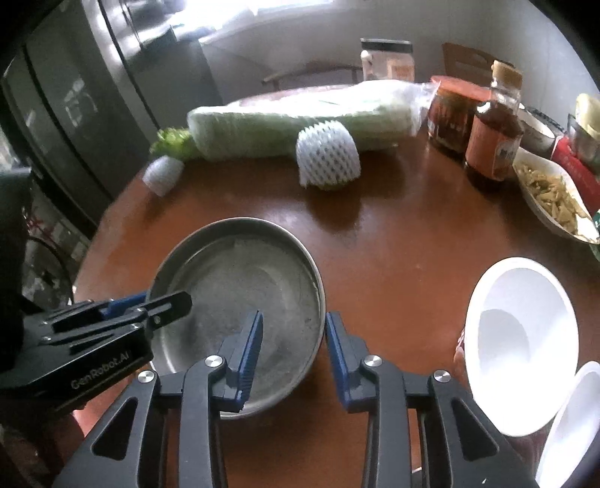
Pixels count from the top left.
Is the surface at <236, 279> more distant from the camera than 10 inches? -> no
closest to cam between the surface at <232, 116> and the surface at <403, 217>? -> the surface at <403, 217>
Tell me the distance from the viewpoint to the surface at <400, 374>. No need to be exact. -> 3 inches
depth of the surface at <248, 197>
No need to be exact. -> 10 inches
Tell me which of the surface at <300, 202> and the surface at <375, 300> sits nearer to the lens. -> the surface at <375, 300>
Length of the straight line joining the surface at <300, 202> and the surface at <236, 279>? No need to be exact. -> 4 inches
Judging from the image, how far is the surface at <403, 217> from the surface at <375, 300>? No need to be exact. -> 3 inches
